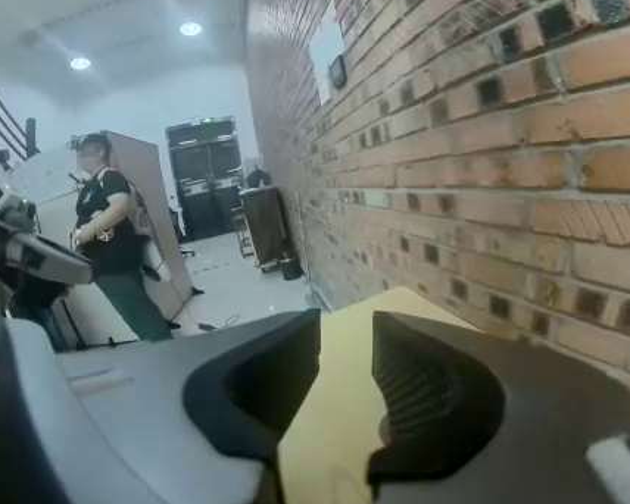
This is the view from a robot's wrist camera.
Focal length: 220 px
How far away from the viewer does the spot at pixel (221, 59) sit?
154.0 in
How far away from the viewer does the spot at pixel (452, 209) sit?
14.3 in
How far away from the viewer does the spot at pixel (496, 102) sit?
7.9 in
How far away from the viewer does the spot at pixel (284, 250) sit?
108.6 in
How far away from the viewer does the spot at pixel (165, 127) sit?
163.8 in
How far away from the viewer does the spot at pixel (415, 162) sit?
16.3 in
